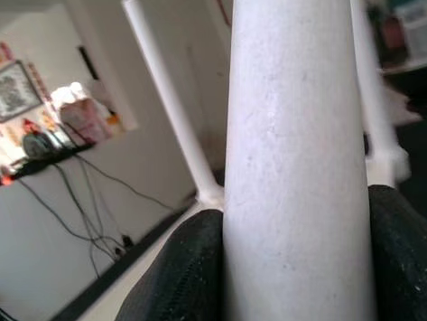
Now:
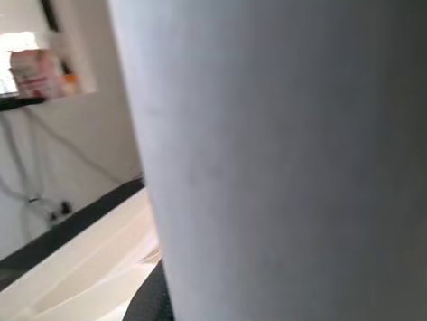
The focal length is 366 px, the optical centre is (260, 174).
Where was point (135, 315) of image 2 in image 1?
on the gripper
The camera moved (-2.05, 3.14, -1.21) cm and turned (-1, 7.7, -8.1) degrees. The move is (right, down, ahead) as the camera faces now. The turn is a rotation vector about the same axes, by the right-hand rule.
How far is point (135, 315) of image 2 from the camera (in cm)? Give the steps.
Same point in image 1: it moves with the camera, so can't triangulate
Estimated depth ~ 6.8 cm
